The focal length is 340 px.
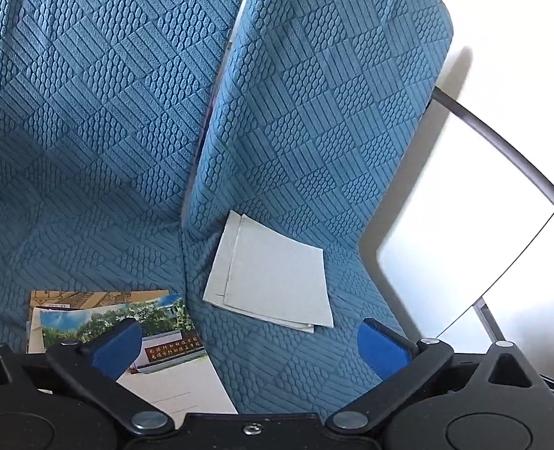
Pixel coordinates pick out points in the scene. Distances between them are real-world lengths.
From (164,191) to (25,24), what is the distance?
353 millimetres

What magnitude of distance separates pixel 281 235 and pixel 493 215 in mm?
397

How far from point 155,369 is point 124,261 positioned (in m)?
0.203

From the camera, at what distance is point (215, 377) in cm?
32.8

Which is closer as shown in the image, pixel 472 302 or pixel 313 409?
pixel 313 409

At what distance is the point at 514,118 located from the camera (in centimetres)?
47.8

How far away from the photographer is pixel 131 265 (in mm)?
461

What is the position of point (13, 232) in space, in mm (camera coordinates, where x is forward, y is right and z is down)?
(399, -392, 8)

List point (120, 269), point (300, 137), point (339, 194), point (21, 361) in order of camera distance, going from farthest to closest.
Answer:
point (339, 194) > point (300, 137) > point (120, 269) > point (21, 361)

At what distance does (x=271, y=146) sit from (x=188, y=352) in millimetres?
324

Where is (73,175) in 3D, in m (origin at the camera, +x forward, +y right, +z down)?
(0.471, -0.321, -0.083)

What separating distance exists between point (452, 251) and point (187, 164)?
0.504 metres

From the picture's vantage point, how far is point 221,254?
1.742ft

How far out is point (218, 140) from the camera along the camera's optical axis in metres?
0.469

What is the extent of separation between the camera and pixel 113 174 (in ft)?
1.618

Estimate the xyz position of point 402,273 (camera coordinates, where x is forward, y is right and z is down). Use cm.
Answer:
(70.9, 27.6, 10.4)

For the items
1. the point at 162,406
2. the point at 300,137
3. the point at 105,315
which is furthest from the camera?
the point at 300,137

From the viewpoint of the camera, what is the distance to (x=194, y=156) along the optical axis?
50.3 centimetres

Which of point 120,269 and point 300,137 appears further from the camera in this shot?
point 300,137

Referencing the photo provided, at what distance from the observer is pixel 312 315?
1.687ft

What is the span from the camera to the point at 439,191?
0.633 meters

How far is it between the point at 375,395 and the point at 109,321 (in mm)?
346

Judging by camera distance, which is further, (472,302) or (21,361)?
(472,302)
